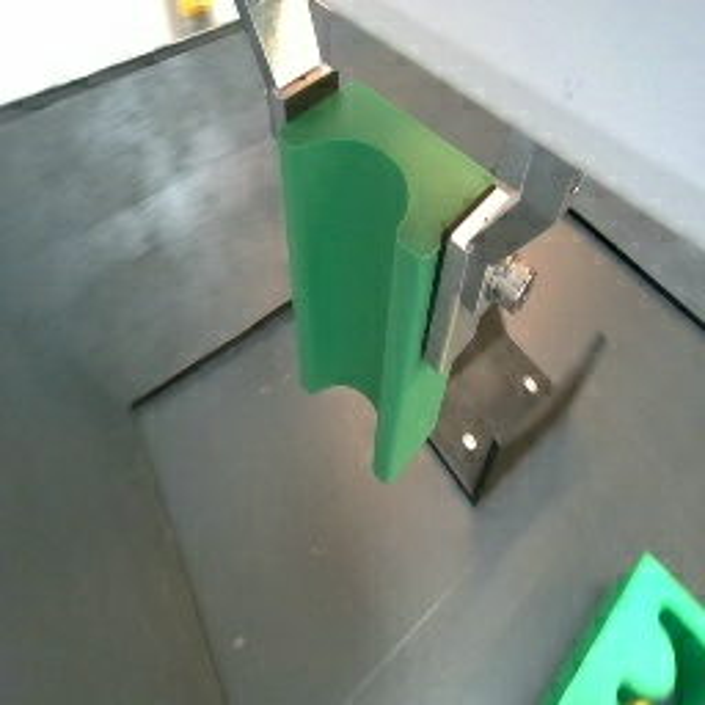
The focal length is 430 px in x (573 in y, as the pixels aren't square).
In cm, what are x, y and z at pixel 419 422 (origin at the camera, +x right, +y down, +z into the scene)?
(3.0, 2.0, 17.2)

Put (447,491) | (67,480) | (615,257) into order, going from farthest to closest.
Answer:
(615,257) > (447,491) > (67,480)

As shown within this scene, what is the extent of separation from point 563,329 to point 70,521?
436 millimetres

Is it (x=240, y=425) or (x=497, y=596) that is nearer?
(x=497, y=596)

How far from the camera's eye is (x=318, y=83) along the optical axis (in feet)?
0.46

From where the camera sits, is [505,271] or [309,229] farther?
[309,229]

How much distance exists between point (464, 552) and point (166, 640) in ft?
0.70

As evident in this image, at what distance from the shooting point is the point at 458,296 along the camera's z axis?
0.11 meters

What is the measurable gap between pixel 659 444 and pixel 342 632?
0.962ft

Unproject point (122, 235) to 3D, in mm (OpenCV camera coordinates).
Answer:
(-194, -79, 375)

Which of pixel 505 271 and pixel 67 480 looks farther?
pixel 67 480

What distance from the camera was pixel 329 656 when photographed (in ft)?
0.97

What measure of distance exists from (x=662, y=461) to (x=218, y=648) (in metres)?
0.37

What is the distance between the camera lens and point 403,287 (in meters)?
0.12

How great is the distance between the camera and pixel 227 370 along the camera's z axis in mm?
410

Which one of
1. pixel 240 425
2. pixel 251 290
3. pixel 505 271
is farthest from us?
pixel 251 290

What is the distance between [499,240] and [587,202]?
1.557 ft

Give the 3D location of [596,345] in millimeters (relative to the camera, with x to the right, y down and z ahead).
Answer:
(194, -6, 329)

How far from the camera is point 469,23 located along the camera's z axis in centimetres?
7.0

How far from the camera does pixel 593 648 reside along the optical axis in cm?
24.9

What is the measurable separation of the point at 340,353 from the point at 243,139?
0.29m

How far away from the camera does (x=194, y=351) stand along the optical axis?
40.1 centimetres

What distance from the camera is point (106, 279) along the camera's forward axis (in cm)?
37.1
